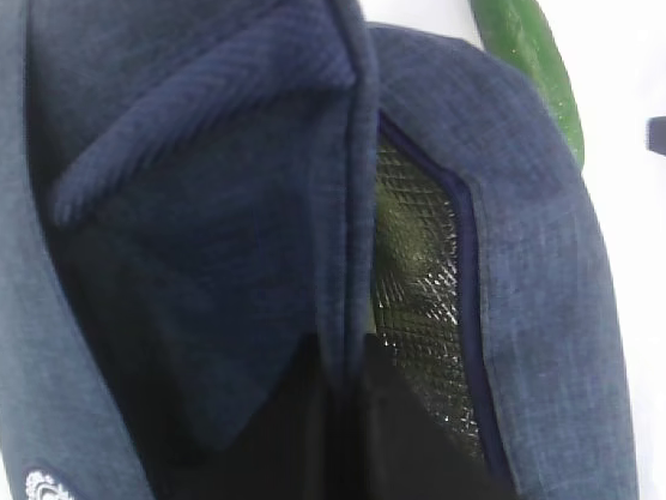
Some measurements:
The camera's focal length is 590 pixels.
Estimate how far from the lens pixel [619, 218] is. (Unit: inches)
Approximately 18.0 inches.

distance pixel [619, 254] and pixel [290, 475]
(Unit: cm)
Approximately 44.9 centimeters.

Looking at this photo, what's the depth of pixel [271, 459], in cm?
Approximately 7.6 centimeters.

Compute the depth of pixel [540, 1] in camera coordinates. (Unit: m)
Approximately 0.378 meters.

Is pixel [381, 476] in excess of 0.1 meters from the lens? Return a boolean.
False

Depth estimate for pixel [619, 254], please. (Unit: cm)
Approximately 46.0 centimeters.

